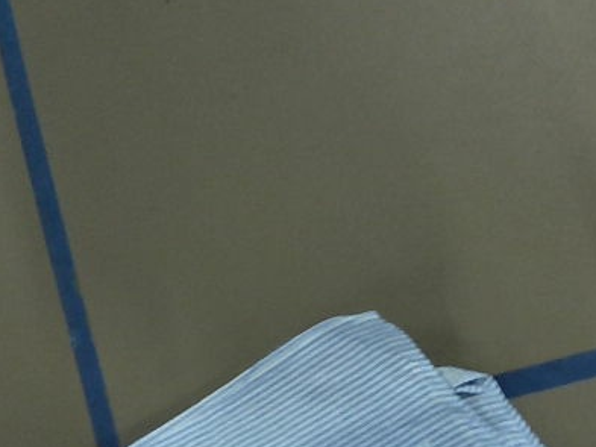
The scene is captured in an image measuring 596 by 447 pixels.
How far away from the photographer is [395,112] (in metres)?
0.27

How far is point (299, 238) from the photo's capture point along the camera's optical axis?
0.903 ft

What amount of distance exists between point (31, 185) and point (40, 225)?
17 mm

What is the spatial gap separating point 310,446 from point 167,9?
0.608 feet

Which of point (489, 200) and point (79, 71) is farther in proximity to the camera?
point (79, 71)

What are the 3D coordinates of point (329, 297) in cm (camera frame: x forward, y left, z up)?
(26.9, -1.2, -2.9)

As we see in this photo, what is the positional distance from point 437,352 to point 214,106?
0.13 meters

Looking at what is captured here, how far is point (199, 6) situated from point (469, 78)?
0.11 m

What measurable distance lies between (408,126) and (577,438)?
131mm

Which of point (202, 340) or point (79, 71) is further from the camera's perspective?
point (79, 71)

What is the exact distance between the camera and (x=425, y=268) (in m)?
0.26

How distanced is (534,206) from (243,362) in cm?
12.7

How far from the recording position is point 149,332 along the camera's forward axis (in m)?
0.29

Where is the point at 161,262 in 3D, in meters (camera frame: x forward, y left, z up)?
(0.289, 0.055, -0.016)

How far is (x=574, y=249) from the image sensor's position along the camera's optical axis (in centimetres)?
24.7

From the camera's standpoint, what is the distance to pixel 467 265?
256 millimetres

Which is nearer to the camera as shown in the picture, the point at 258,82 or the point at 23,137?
the point at 258,82

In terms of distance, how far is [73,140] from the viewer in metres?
0.31

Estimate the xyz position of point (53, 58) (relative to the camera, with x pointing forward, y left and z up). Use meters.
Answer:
(0.313, 0.103, 0.069)

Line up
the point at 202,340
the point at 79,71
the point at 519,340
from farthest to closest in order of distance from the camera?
1. the point at 79,71
2. the point at 202,340
3. the point at 519,340

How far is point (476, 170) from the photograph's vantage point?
260 millimetres

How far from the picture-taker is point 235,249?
281 millimetres

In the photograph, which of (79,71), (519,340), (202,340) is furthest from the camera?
(79,71)
